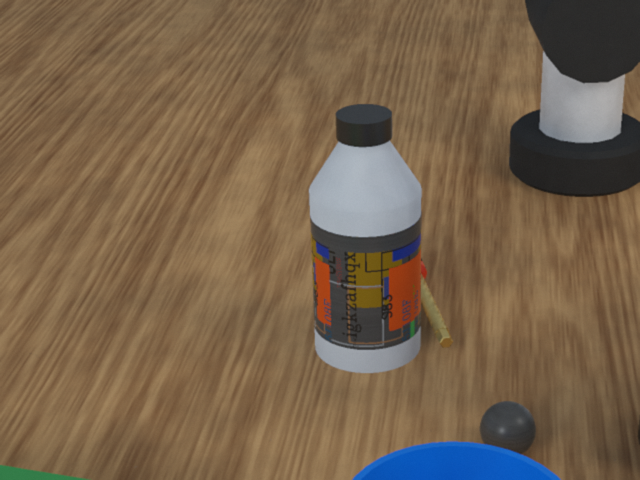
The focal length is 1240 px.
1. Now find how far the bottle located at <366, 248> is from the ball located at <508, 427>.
About 122 mm.
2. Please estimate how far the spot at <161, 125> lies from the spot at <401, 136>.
About 204 mm.
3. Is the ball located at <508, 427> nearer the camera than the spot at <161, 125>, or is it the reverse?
The ball located at <508, 427>.
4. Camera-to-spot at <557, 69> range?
About 855 mm.
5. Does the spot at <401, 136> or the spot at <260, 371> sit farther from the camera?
The spot at <401, 136>.
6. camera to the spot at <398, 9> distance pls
About 1332 mm.
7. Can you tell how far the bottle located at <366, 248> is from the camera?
About 659 mm.
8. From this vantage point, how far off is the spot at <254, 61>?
About 1190 mm.
